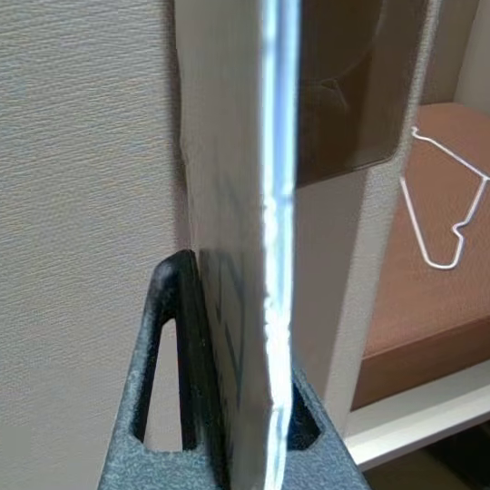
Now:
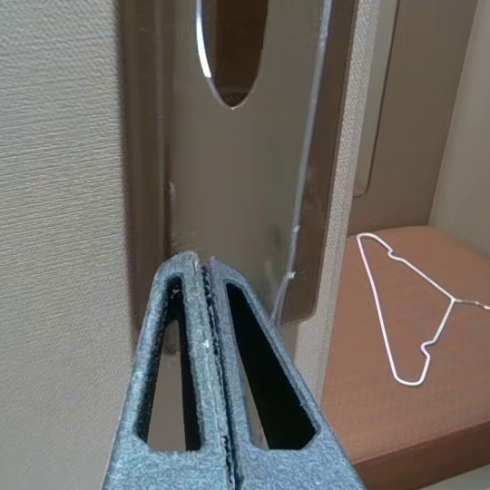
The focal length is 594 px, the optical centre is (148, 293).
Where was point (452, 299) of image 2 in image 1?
[484, 178]
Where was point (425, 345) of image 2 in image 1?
[457, 226]
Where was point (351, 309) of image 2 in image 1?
hidden
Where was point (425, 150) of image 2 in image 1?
[455, 15]
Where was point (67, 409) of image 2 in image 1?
[93, 287]
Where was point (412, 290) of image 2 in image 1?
[441, 170]
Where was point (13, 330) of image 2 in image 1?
[24, 190]
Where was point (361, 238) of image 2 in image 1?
hidden
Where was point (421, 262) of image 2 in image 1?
[449, 141]
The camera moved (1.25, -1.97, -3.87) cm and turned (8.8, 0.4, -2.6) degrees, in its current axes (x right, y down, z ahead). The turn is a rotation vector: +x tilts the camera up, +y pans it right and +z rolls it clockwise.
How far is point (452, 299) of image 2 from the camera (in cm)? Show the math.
Match in image 1: (484, 178)
Lens distortion: small
Without the rotation = (484, 178) rotated by (-8.8, -0.4, 2.6) degrees = (476, 286)
Shift in x = 476 - 452 = 24 px
Pixels from centre = 476 - 148 = 328 px
Depth = (focal length · move right - pixels from centre · move ahead) / shift = (594 · 1.25 - 328 · (-3.87)) / 24 = (742.5 - (-1269.36)) / 24 = 2011.86 / 24 = 83.8 cm
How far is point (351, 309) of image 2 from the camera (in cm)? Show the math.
Match in image 1: hidden, so can't triangulate
Depth ≈ 83.6 cm
